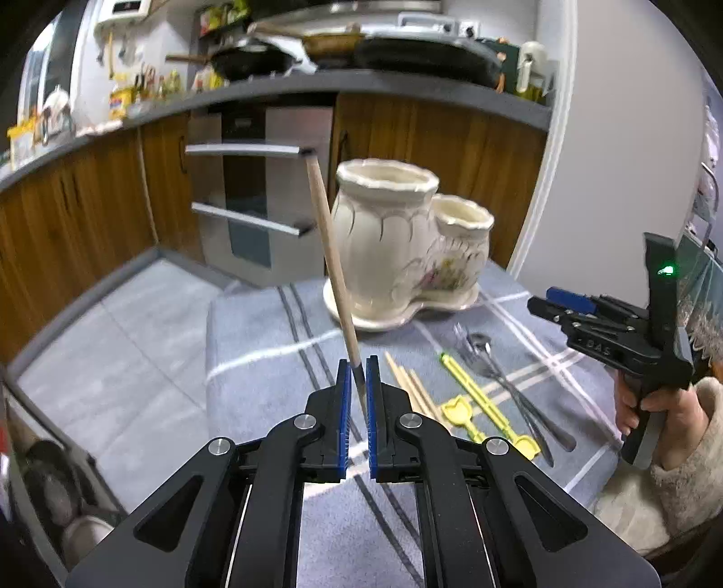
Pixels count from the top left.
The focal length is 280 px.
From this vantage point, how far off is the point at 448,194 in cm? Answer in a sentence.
The camera's distance to the point at 448,194 comes out to 51.3 cm.
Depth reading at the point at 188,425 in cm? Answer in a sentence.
In this image, the depth of the point at 188,425 is roughly 61.4 cm.
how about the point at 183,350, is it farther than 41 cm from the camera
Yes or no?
yes
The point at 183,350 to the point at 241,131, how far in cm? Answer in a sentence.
The real-world distance between the point at 183,350 and the point at 241,131 is approximately 72.8 cm.
